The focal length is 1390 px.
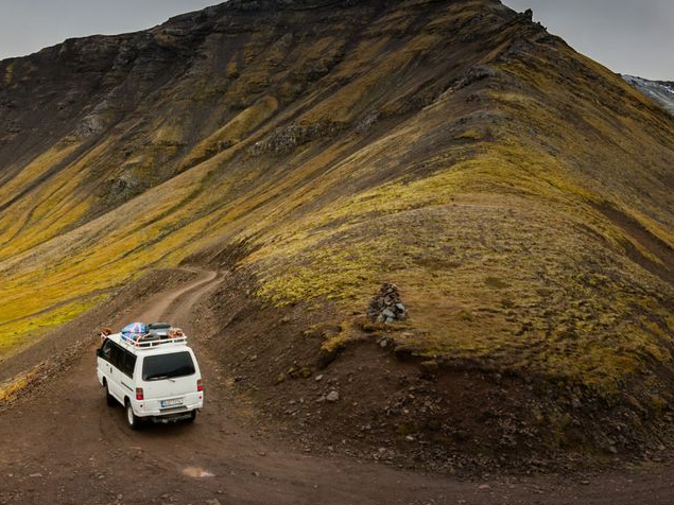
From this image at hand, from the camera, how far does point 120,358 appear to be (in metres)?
33.9

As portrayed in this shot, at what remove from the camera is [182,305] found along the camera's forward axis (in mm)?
50751

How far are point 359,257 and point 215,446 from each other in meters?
16.5

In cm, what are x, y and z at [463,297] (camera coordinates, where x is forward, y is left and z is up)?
(4161, -347, -145)

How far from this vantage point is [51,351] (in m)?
44.6

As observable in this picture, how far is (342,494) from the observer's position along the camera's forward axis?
2775 cm

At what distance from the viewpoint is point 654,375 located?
3864 cm

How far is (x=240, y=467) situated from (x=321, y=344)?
28.4 ft

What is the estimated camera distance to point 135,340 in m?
34.4

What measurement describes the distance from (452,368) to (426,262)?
10.4m

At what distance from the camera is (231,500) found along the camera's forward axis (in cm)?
2656

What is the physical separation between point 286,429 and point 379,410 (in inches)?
91.3

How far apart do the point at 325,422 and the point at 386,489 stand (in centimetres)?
512

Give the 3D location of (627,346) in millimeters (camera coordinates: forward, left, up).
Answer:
(39641, -7846, -2740)

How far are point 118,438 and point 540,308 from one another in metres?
14.9

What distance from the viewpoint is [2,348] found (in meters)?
51.3

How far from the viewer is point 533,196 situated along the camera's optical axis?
62.6 metres

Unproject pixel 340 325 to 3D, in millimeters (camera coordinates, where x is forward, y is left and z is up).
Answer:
(38832, 134, -2123)
